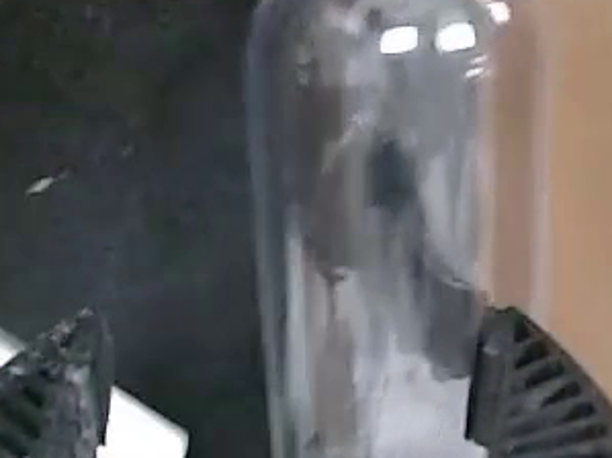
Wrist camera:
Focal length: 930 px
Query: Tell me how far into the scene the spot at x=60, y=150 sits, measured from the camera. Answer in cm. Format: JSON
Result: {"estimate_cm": 14.8}
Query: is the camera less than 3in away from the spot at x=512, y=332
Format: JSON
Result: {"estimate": false}
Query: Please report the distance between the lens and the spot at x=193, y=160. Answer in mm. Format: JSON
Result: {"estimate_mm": 155}
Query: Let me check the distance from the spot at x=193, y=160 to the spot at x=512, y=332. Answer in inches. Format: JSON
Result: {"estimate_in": 2.3}
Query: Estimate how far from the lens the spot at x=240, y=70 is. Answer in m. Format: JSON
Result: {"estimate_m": 0.153}
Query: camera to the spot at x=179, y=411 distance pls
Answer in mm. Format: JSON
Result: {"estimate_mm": 167}
